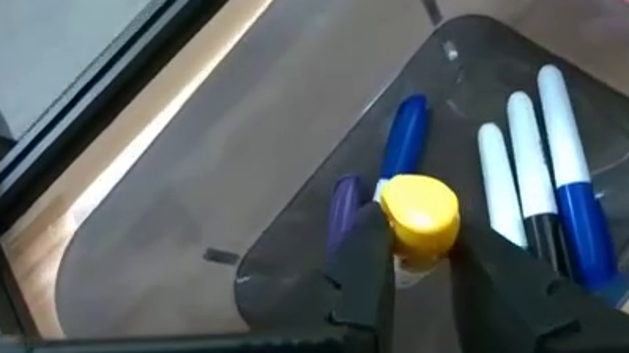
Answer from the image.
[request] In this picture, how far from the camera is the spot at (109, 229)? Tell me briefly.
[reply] Roughly 19.2cm from the viewpoint.
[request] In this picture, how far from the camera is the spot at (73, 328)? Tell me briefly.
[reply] Roughly 18.2cm from the viewpoint.
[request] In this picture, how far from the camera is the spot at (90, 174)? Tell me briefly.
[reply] Roughly 30.4cm from the viewpoint.
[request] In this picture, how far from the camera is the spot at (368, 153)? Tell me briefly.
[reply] Roughly 22.8cm from the viewpoint.
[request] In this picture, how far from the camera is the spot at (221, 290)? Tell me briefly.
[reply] Roughly 23.6cm from the viewpoint.
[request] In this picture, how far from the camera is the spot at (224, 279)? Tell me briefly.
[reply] Roughly 23.9cm from the viewpoint.
